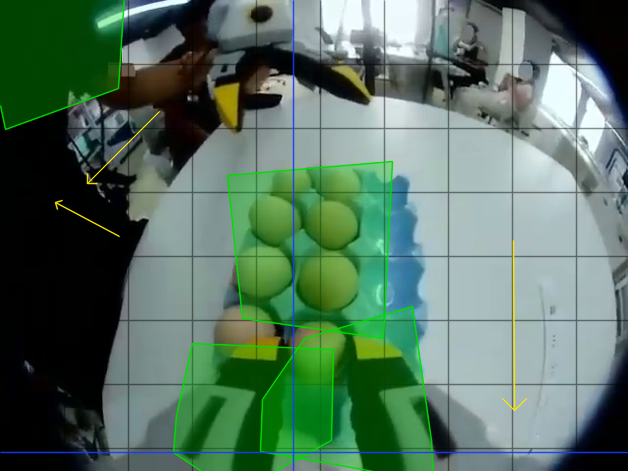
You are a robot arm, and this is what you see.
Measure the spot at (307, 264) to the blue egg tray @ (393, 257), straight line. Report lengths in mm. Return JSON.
{"value_mm": 70}
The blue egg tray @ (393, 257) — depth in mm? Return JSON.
{"value_mm": 156}
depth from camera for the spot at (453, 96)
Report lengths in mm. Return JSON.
{"value_mm": 1243}
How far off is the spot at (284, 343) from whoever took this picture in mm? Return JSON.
{"value_mm": 113}
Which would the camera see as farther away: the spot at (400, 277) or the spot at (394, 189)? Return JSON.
{"value": "spot at (394, 189)"}
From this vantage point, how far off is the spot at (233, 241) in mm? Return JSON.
{"value_mm": 203}
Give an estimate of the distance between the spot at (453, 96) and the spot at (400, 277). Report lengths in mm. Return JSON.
{"value_mm": 2148}
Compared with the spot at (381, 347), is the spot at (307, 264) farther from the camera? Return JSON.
{"value": true}
